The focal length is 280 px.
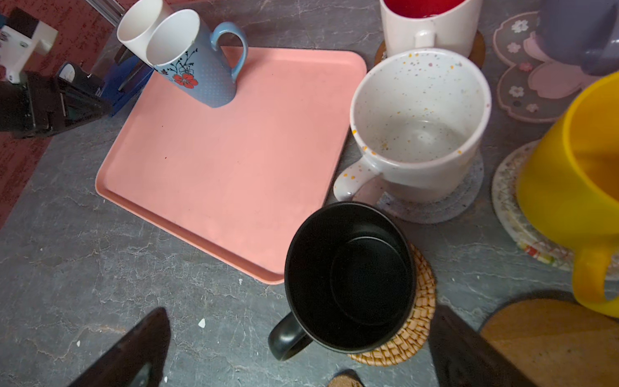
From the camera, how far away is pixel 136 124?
1.476 ft

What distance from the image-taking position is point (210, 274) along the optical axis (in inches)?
12.73

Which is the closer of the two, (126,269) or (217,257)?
(217,257)

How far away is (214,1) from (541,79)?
1.705 feet

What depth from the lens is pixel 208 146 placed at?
38.0cm

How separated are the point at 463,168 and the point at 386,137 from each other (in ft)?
0.292

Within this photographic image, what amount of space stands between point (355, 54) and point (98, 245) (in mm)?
436

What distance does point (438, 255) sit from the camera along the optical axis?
254 millimetres

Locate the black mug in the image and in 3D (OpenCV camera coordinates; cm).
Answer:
[350, 273], at (3.6, 6.6, 26.2)

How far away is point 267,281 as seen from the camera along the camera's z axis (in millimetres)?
287

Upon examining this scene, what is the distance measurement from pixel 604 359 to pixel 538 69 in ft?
0.724

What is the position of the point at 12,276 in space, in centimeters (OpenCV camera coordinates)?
(-49.1, 12.8, 44.6)

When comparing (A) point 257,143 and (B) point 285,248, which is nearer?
(B) point 285,248

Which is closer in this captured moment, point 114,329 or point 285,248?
point 285,248

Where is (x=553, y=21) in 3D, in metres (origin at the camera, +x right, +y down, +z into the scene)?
(0.206, -0.137, 0.234)

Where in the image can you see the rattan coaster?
[418, 312]

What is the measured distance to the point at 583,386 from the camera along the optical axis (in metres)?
0.197

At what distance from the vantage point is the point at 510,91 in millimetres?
269

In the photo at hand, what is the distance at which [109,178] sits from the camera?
43.3 cm
